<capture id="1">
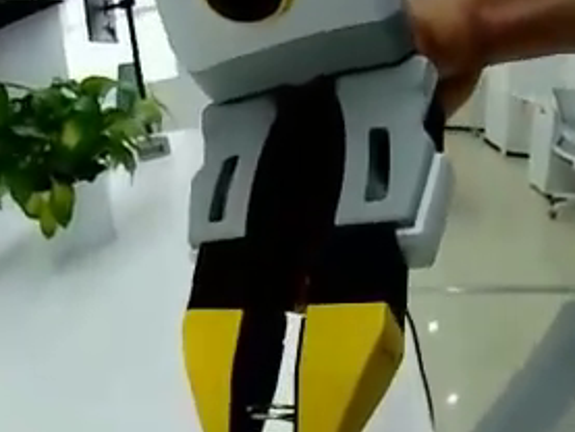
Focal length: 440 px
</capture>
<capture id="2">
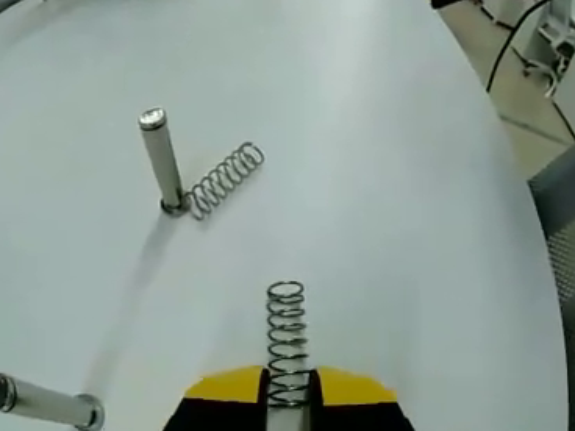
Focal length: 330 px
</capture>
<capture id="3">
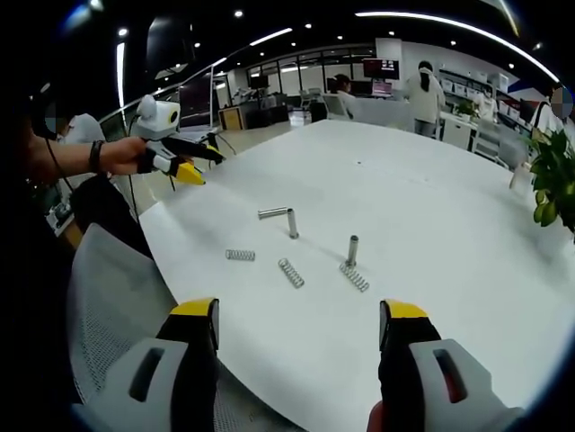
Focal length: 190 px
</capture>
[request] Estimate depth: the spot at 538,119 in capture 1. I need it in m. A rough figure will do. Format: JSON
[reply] {"result_m": 3.1}
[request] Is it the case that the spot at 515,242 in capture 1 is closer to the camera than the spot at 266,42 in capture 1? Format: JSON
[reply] {"result": false}
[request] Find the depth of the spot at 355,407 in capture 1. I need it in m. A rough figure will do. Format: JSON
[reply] {"result_m": 0.1}
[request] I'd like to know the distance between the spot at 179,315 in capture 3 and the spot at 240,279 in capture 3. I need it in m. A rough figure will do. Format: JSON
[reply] {"result_m": 0.2}
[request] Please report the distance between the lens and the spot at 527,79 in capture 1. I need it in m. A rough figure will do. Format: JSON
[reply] {"result_m": 4.0}
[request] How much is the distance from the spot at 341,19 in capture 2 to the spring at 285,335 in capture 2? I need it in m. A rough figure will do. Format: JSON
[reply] {"result_m": 0.4}
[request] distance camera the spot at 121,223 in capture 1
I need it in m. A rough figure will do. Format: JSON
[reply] {"result_m": 0.8}
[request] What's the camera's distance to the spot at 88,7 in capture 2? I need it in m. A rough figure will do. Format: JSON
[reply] {"result_m": 0.4}
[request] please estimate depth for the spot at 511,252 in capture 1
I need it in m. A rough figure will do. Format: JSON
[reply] {"result_m": 2.3}
